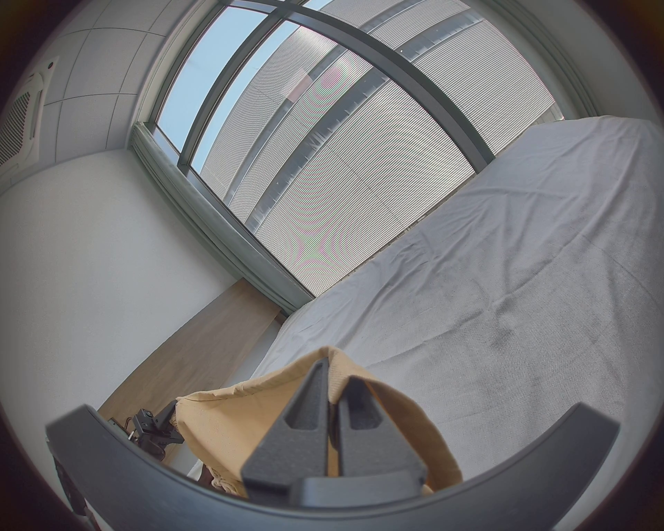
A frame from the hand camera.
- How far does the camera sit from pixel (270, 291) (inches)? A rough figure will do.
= 49
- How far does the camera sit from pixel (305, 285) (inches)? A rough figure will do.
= 52
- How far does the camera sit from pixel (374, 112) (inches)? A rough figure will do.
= 30
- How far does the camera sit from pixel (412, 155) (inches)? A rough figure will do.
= 32
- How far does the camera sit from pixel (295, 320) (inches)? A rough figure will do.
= 43
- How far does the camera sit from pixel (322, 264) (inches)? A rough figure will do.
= 47
